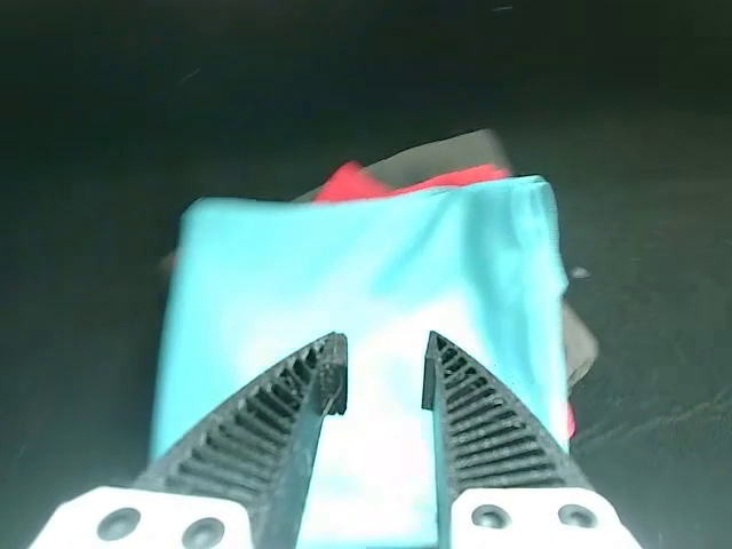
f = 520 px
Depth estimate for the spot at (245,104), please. The z-distance from the camera to the spot at (245,104) is 0.310 metres.
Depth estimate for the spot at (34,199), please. The z-distance from the camera to the spot at (34,199) is 0.278 metres.
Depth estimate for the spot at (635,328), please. The z-distance from the camera to the spot at (635,328) is 0.304 metres.
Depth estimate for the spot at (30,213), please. The z-distance from the camera to the spot at (30,213) is 0.276 metres.
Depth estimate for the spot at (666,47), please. The z-distance from the camera to the spot at (666,47) is 0.365 metres.
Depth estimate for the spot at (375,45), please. The z-distance from the camera to the spot at (375,45) is 0.333 metres.
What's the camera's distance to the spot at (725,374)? From where the picture was taken, the spot at (725,374) is about 0.304 metres away.
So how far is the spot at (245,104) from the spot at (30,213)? Measured in 3D, the distance from the spot at (245,104) to the spot at (30,213) is 0.131 metres.
